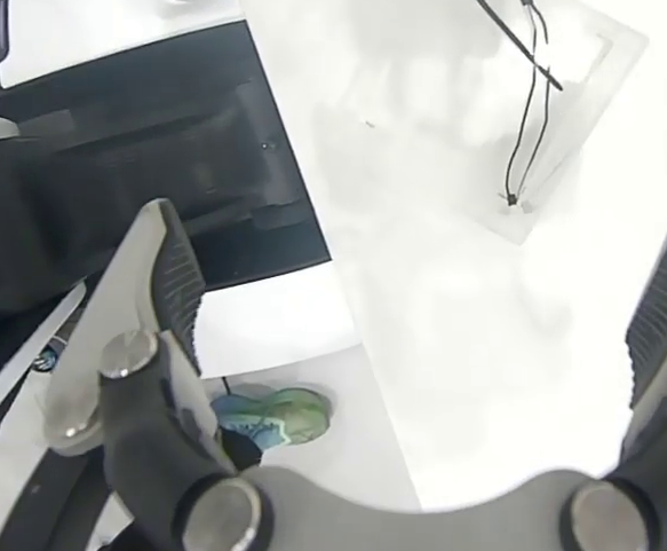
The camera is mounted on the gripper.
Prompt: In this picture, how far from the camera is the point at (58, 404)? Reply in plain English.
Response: Around 9.3 cm.

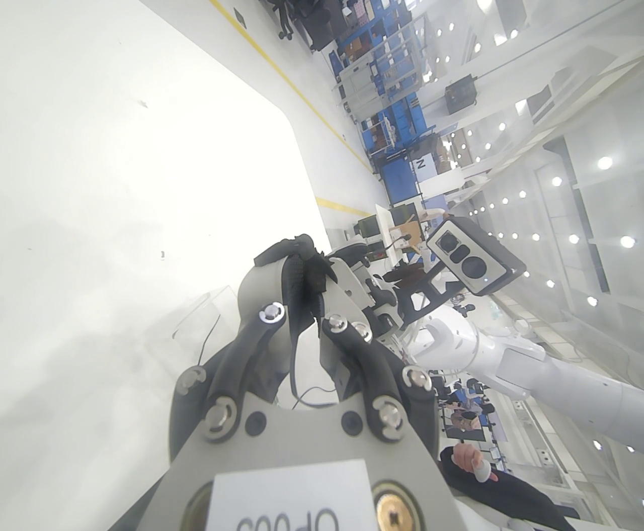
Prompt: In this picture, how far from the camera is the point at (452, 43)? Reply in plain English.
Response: Around 462.1 cm.

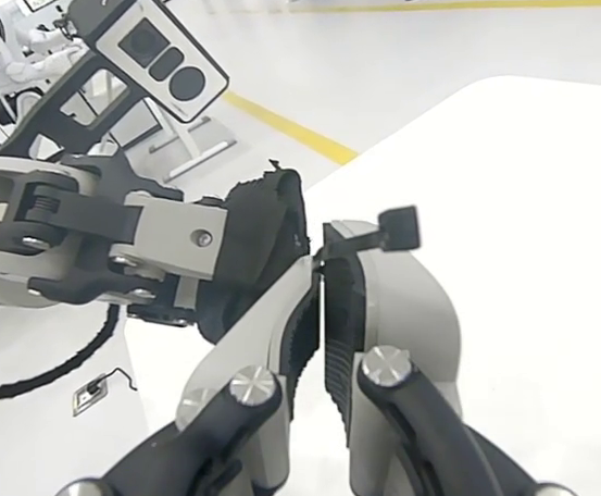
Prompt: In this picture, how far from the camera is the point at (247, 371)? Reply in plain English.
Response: Around 9.0 cm.

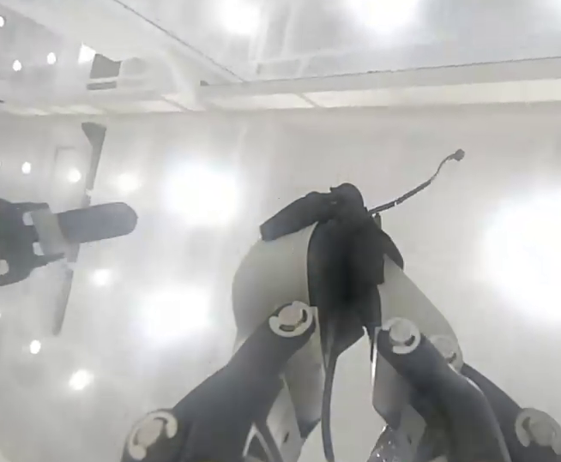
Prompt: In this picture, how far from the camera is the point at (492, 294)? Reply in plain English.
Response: Around 454.8 cm.

